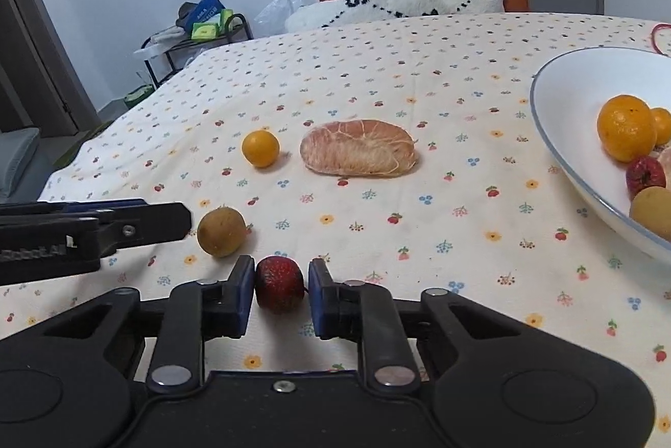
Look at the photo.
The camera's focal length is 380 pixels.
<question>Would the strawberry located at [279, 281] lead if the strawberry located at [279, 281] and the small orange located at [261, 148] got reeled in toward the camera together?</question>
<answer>yes</answer>
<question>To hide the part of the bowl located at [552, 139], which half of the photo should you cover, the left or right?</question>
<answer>right</answer>
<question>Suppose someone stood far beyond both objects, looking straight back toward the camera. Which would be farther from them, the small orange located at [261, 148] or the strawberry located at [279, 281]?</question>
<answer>the strawberry</answer>
